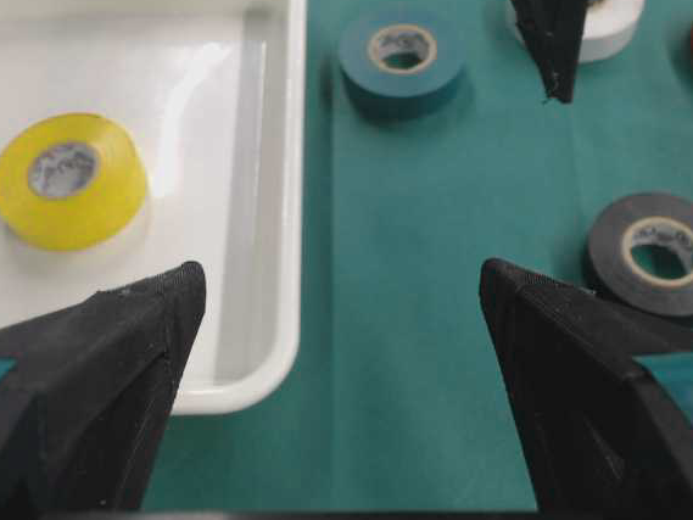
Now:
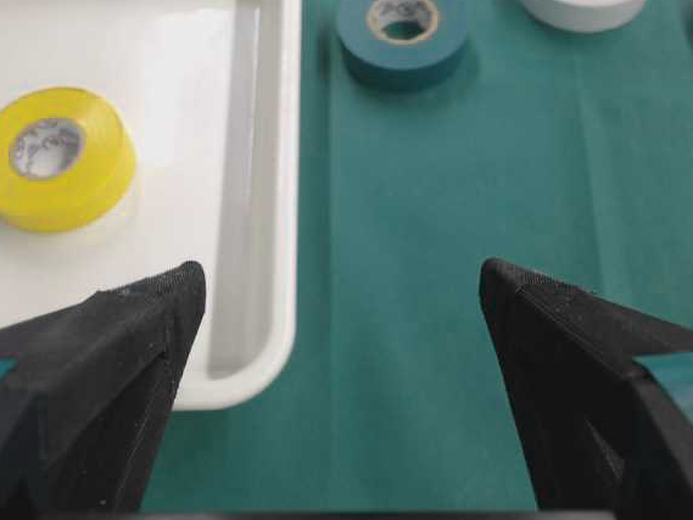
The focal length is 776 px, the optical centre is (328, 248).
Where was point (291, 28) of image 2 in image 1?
[296, 58]
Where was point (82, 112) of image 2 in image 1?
[96, 136]
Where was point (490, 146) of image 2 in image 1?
[485, 169]
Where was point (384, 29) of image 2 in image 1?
[384, 60]
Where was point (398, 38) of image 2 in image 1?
[398, 68]
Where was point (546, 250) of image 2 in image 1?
[539, 267]
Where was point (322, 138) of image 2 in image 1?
[324, 161]
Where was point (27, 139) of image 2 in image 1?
[44, 162]
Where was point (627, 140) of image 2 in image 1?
[617, 164]
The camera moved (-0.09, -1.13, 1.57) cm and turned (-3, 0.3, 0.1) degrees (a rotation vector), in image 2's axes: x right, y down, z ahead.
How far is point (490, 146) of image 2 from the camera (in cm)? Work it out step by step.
In image 1: (485, 169)
Lens distortion: small
With the camera's turn undone = (485, 169) rotated by (3, -0.3, -0.1) degrees = (482, 128)
Parallax in y = 128 − 146 = -18 px
Pixels from centre = 128 − 248 = -120 px
Depth = (focal length × move down − pixels from centre × move ahead) / parallax = (776 × (-1.13) − (-120) × 1.57) / (-18) = (-876.88 − (-188.4)) / (-18) = -688.48 / (-18) = 38.2 cm
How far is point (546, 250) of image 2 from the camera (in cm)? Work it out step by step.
In image 1: (539, 267)
Lens distortion: small
With the camera's turn undone = (539, 267) rotated by (3, -0.3, -0.1) degrees = (535, 226)
Parallax in y = 226 − 250 = -24 px
Pixels from centre = 226 − 248 = -22 px
Depth = (focal length × move down − pixels from centre × move ahead) / parallax = (776 × (-1.13) − (-22) × 1.57) / (-24) = (-876.88 − (-34.54)) / (-24) = -842.34 / (-24) = 35.1 cm
